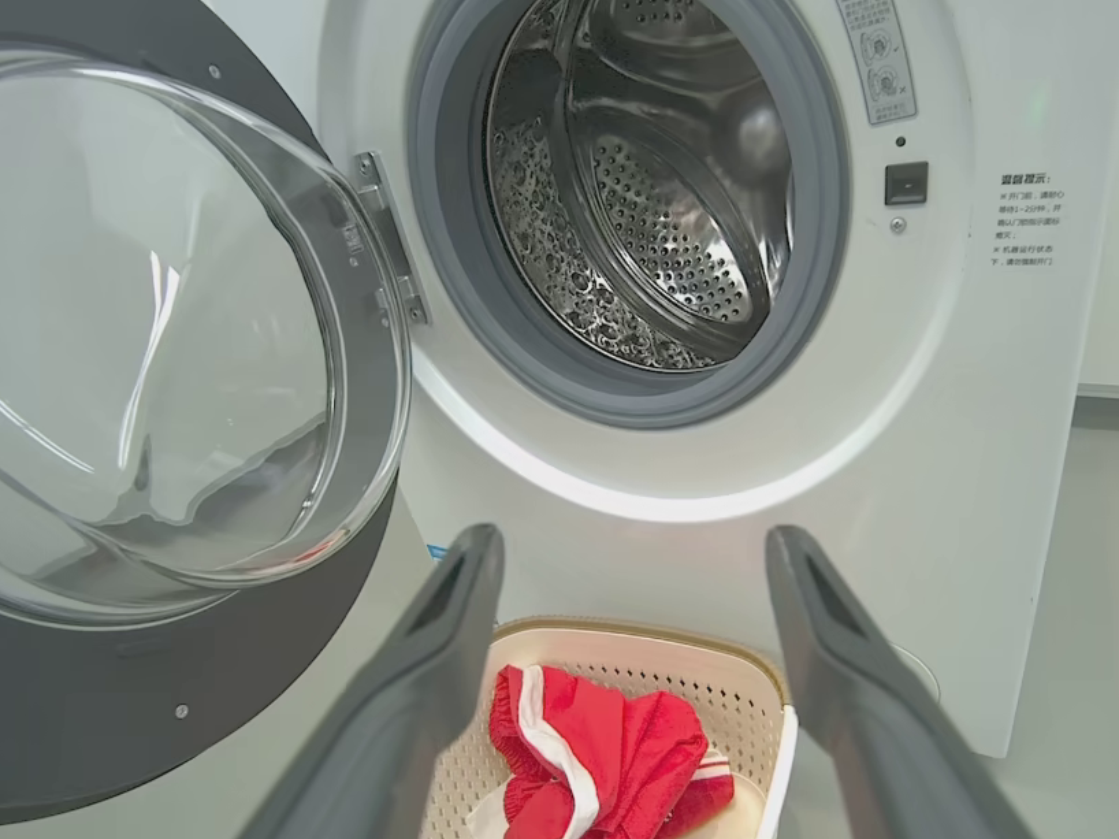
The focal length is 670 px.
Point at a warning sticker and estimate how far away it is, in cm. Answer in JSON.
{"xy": [1030, 201], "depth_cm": 29.6}
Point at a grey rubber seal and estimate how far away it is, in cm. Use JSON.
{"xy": [624, 397], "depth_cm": 49.2}
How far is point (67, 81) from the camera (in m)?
0.261
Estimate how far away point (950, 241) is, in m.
0.328
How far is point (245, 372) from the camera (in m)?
0.334
